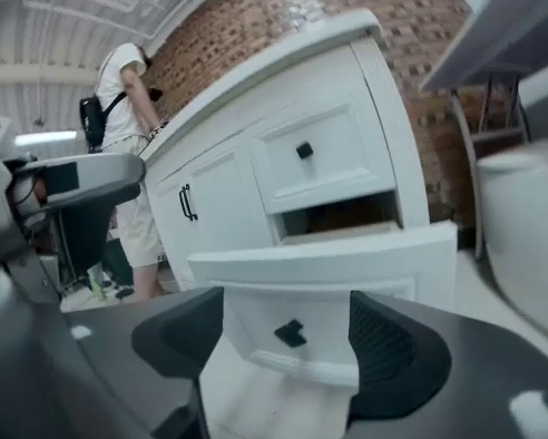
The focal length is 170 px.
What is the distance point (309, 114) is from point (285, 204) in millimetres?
194

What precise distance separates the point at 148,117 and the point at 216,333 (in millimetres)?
953

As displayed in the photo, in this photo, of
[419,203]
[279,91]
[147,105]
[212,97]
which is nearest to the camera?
[419,203]

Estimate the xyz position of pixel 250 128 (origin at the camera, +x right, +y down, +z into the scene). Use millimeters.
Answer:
(-58, -210, 358)

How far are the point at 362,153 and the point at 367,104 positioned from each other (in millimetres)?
91

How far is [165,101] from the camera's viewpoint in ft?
3.87

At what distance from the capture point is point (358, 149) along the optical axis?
0.884 ft

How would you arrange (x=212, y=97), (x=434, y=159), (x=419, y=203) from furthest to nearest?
(x=434, y=159) > (x=212, y=97) > (x=419, y=203)

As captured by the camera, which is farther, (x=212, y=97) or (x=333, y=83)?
(x=212, y=97)

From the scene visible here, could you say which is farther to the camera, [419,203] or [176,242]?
[176,242]

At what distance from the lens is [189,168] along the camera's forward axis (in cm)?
49.3

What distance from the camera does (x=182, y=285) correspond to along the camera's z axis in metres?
0.74

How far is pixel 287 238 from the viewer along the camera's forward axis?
1.272 ft

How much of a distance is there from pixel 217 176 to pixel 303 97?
0.968 ft

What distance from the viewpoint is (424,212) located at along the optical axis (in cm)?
23.6

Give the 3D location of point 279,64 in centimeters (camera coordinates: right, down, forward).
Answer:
(0.6, -31.7, 26.6)

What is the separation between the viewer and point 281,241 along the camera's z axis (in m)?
0.41

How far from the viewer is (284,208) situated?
37.0cm

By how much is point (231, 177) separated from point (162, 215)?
452 millimetres

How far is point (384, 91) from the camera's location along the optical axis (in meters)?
0.21

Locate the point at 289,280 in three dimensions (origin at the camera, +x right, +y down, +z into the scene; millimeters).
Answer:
(14, 56, 151)

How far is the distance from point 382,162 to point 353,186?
6.9 cm
